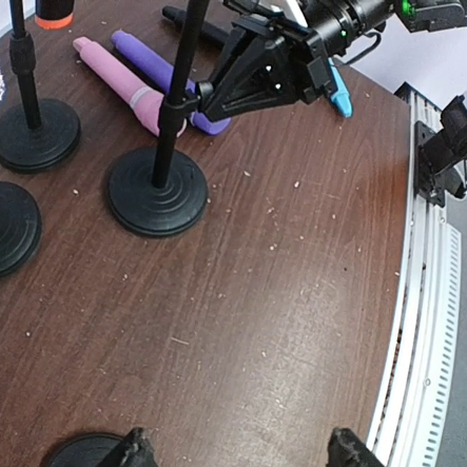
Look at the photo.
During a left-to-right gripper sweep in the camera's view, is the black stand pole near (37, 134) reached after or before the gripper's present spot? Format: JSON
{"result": "before"}
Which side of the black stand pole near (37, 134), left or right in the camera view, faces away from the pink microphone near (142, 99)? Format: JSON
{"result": "left"}
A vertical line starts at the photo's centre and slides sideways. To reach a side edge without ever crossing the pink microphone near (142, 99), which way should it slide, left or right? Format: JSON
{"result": "right"}
